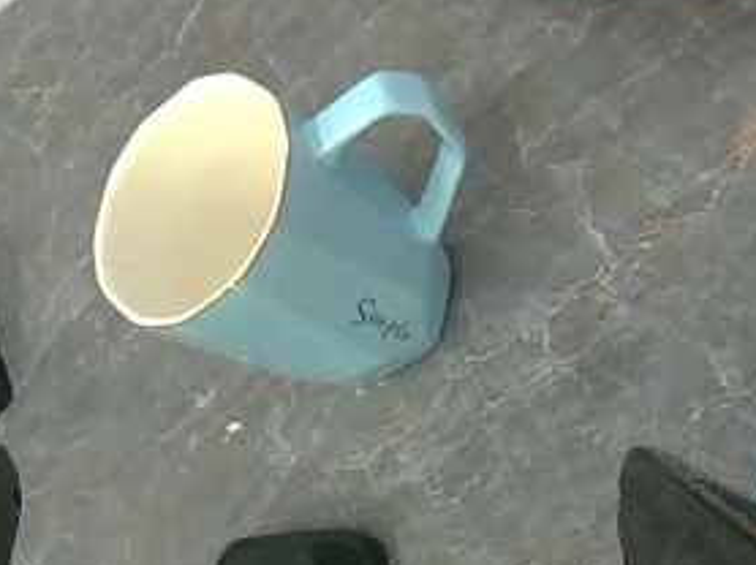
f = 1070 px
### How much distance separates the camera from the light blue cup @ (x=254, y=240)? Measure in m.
0.327

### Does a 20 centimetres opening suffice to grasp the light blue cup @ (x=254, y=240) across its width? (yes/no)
yes

